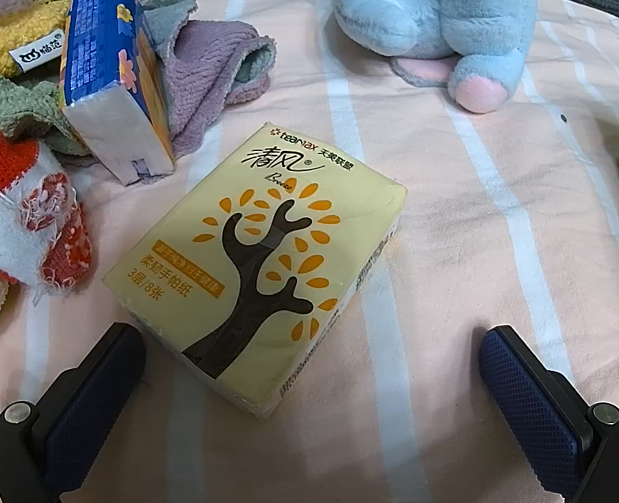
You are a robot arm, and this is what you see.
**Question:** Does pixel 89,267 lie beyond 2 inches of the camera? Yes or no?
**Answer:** yes

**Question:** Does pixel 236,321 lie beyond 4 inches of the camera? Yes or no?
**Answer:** no

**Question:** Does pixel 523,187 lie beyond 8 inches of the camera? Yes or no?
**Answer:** no

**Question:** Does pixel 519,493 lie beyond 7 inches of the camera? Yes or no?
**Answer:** no

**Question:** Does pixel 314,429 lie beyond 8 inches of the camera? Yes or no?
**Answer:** no

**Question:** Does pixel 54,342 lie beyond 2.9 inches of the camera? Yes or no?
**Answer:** yes

